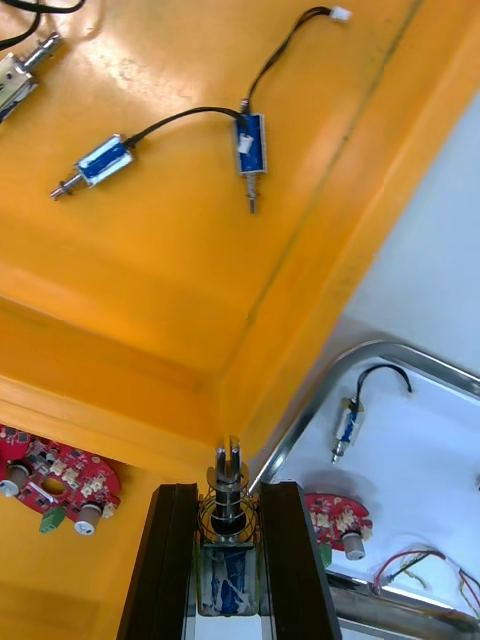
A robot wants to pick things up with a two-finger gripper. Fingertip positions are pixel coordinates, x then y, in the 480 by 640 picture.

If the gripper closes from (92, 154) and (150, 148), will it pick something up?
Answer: No

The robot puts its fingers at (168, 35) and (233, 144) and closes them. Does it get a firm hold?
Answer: No

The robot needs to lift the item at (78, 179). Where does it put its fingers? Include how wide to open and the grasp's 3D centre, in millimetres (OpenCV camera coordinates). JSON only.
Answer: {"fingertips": [[105, 115], [145, 179]], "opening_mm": 38, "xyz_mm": [-57, -88, 213]}

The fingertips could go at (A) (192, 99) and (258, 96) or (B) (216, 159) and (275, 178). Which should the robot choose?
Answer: B

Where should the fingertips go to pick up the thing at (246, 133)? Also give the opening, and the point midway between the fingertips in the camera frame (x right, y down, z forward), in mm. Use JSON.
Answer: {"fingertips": [[209, 185], [288, 99]], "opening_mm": 61, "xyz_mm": [9, -91, 215]}

